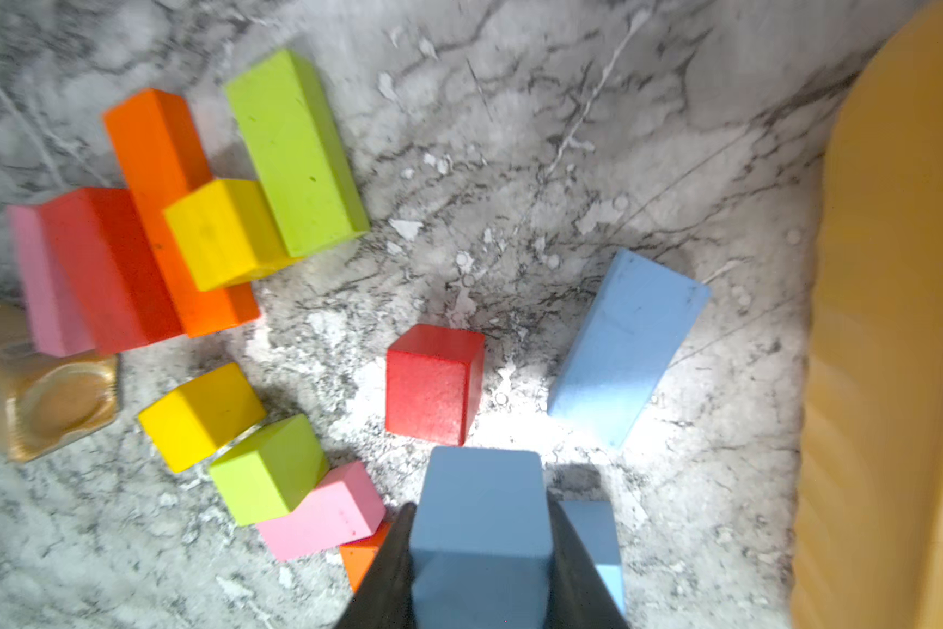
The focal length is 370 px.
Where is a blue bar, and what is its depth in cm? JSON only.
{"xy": [623, 345], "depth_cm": 12.2}
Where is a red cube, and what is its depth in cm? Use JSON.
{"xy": [433, 385], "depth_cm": 12.4}
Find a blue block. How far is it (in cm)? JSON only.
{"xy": [482, 566], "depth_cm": 7.4}
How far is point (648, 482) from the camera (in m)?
0.15
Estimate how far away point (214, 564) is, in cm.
21.9
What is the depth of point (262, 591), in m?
0.21
